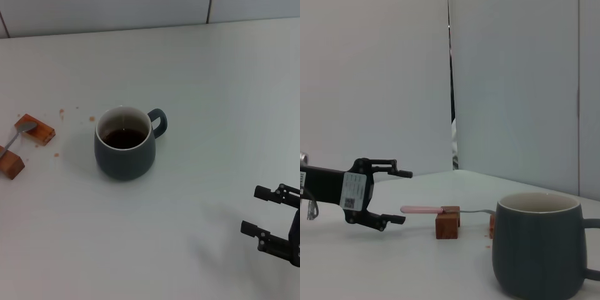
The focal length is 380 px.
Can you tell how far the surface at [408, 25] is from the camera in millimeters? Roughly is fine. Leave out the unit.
949

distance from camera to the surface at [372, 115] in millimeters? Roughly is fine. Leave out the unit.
926

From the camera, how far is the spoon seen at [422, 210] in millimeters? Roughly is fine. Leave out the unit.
555

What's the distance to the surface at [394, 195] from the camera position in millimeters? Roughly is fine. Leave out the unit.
788

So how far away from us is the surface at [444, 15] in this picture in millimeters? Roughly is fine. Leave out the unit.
998

